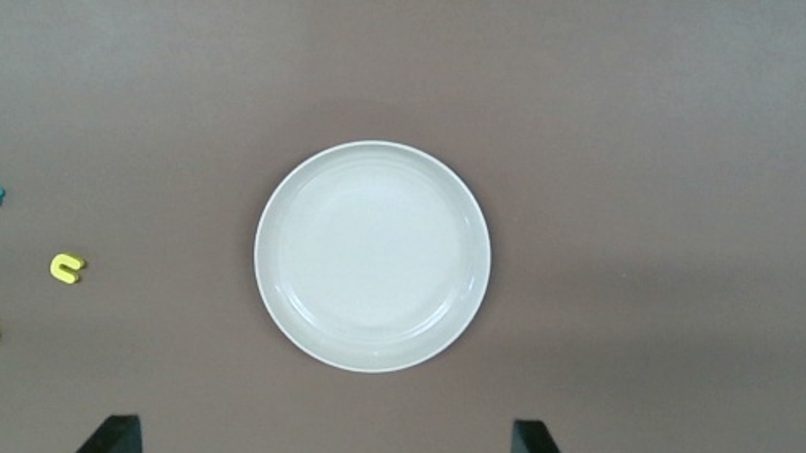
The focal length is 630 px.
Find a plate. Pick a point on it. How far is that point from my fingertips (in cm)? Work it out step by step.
Where the fingertips would meet: at (332, 434), depth ≈ 16.4 cm
Plate: at (372, 246), depth ≈ 54.6 cm
Forward = object depth − fingertip depth = 54.6 − 16.4 = 38.2 cm
Right of the fingertips ≈ 0.9 cm
Down from the fingertips ≈ -2.3 cm
Total distance = √(forward² + right² + down²) = √(38.2² + 0.9² + (-2.3)²) = 38.3 cm
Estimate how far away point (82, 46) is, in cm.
53.5
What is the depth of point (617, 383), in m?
0.56
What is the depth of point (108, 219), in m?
0.55
